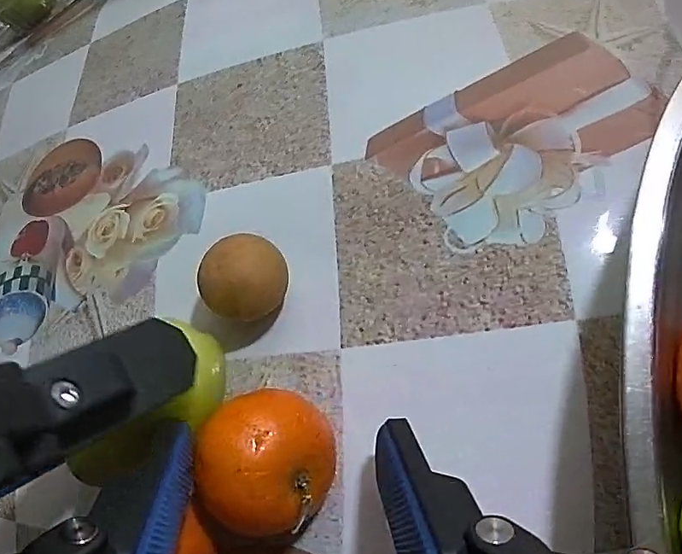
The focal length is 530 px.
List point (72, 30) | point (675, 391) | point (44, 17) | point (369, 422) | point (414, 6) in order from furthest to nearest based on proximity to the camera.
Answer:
point (44, 17) → point (72, 30) → point (414, 6) → point (369, 422) → point (675, 391)

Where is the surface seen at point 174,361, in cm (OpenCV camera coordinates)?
(-3.9, 2.0, 11.7)

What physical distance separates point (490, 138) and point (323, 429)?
103mm

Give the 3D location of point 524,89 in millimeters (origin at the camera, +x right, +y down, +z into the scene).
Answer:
(63, -63, 161)

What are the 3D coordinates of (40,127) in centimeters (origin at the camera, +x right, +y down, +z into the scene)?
(-15.9, -8.3, 24.1)

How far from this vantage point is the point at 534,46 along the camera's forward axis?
165 mm

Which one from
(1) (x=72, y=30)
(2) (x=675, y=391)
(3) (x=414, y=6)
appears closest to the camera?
(2) (x=675, y=391)

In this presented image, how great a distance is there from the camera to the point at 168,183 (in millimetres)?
194

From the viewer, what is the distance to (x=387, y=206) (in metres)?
0.161

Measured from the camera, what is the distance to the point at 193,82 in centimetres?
21.0

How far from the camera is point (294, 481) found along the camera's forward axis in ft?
0.360

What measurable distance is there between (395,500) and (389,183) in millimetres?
100

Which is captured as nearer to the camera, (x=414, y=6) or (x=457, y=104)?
(x=457, y=104)

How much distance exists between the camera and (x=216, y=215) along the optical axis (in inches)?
7.08

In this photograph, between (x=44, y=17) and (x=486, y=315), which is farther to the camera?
(x=44, y=17)

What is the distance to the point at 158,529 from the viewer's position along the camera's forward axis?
0.076 metres

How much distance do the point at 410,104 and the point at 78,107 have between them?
17.0 cm

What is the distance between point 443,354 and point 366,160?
68mm

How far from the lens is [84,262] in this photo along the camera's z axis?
19.3 centimetres

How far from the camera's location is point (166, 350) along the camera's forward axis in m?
0.116

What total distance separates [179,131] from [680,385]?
7.68 inches
